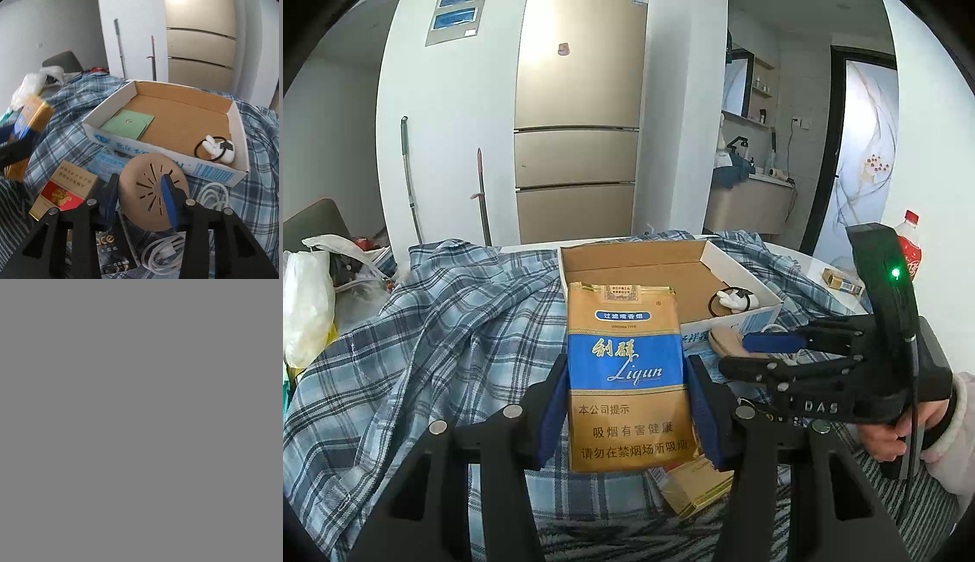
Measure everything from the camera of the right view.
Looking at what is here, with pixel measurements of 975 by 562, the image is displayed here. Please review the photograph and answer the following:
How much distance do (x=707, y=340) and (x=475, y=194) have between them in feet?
3.826

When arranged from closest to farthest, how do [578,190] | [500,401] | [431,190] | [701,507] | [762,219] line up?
[701,507] → [500,401] → [578,190] → [431,190] → [762,219]

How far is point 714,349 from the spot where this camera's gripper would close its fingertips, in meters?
0.114

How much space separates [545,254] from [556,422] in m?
0.353

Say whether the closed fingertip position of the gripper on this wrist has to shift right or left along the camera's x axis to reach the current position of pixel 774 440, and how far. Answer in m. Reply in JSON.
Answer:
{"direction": "right", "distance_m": 0.042}

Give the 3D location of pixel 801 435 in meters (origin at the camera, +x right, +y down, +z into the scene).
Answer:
(0.054, 0.045, 0.061)

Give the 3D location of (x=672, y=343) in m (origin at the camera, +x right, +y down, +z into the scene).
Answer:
(0.020, 0.024, 0.119)

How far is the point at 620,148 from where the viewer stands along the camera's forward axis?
1014 mm

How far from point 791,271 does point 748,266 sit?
7.7 cm

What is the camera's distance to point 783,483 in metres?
0.137

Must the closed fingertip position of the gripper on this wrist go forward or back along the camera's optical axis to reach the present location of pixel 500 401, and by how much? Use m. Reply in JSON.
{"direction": "forward", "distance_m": 0.060}

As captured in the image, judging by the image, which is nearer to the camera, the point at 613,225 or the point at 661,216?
the point at 613,225

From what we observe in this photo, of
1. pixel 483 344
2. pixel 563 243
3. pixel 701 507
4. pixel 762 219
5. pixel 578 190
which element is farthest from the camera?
pixel 762 219

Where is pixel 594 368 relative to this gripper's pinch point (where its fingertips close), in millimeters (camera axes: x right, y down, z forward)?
(-14, -3, -23)

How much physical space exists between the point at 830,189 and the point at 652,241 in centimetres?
192.9

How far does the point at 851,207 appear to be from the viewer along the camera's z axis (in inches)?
52.43

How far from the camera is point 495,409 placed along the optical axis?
18.2 centimetres

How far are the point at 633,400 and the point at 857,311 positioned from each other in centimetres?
49.5

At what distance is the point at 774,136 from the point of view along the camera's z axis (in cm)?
173.3

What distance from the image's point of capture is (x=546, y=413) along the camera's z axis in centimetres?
7.8

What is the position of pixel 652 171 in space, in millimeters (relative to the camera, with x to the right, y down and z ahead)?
(142, -720, 1460)

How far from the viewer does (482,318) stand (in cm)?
24.5

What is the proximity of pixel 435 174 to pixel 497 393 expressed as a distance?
1.554 metres

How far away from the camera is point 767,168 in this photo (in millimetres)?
1739

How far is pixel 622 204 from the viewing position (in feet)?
3.810

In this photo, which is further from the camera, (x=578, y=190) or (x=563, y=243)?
(x=578, y=190)

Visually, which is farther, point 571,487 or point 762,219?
point 762,219
